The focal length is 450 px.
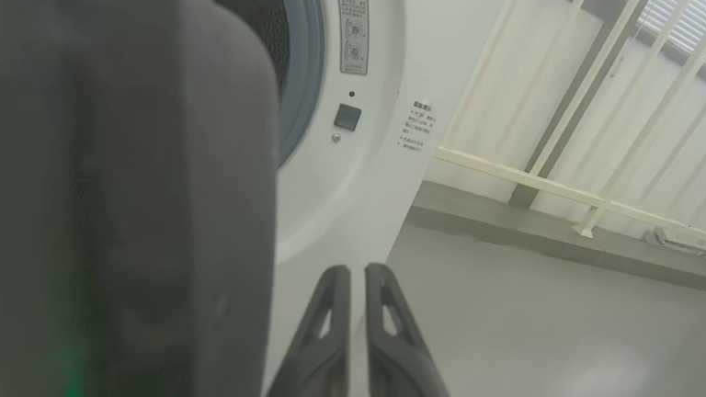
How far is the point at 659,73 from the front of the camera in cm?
162.0

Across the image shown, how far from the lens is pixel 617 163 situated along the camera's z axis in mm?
1759

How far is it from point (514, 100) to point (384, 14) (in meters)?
1.266

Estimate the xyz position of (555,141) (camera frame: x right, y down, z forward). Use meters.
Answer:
(0.736, -0.203, 1.621)

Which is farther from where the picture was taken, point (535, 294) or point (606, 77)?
point (606, 77)

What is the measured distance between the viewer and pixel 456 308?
3.647 feet

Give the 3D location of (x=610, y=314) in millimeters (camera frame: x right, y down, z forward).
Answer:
(835, 377, 1399)

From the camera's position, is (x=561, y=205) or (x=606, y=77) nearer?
(x=606, y=77)

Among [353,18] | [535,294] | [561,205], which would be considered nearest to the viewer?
[353,18]

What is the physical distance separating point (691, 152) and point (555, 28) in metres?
0.917

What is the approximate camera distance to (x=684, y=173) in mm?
1864

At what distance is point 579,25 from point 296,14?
1.404m

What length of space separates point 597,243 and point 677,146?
52.8 centimetres

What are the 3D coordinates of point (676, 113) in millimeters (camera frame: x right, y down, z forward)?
(1264, -334, 1716)

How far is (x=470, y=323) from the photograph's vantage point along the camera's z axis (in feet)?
3.513

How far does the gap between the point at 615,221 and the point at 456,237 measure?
87.5 cm

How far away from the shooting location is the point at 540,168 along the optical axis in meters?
1.655

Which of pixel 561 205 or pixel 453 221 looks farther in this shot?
pixel 561 205

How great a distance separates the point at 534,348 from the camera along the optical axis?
3.523 ft

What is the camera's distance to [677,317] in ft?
5.243

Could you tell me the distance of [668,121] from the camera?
5.670 feet

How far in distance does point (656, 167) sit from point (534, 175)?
1.976 ft

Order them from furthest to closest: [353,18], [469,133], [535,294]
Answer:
1. [469,133]
2. [535,294]
3. [353,18]
